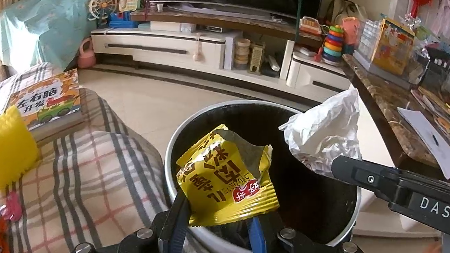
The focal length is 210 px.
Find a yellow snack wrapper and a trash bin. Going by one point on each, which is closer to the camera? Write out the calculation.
Yellow snack wrapper: at (224, 181), depth ≈ 10.1 cm
Trash bin: at (321, 207), depth ≈ 21.8 cm
Depths: 10.1 < 21.8
Closer to the camera: yellow snack wrapper
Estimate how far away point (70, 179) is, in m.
0.177
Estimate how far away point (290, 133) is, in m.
0.158
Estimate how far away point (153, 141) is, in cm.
94.7
